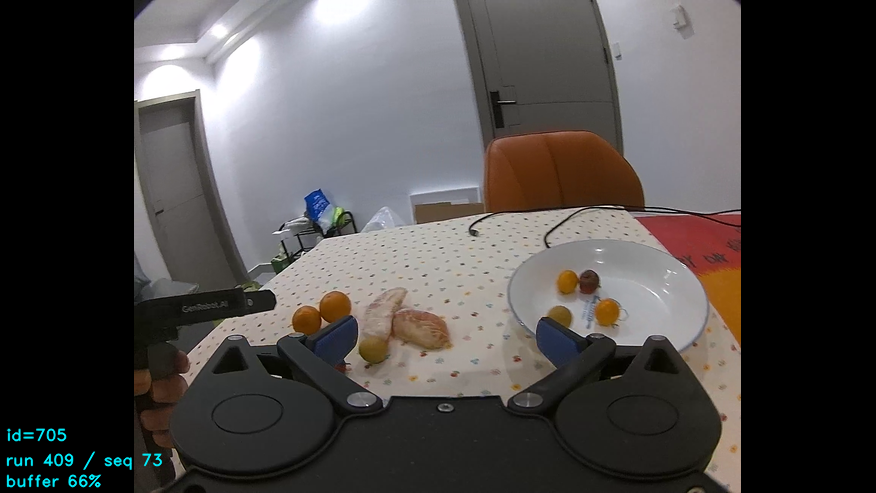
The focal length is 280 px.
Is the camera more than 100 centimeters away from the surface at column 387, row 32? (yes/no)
yes
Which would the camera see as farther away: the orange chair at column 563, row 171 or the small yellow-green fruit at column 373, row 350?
the orange chair
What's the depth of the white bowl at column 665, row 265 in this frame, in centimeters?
25.0 centimeters
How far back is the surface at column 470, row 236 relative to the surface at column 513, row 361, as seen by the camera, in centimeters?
27.2 centimeters
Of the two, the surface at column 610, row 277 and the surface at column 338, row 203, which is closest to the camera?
the surface at column 610, row 277
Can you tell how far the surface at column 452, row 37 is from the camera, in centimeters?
135.9 centimeters
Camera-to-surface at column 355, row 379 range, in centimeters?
23.9 centimeters
